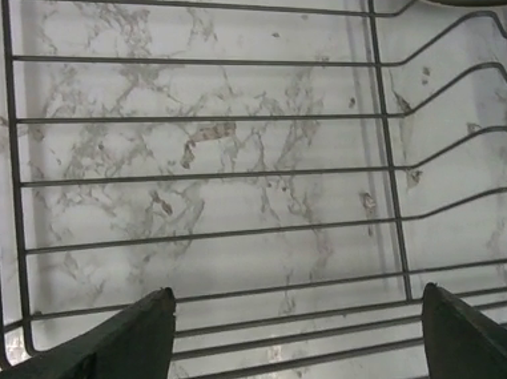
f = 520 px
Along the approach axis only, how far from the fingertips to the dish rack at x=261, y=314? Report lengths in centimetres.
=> 6.7
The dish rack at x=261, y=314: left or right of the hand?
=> left
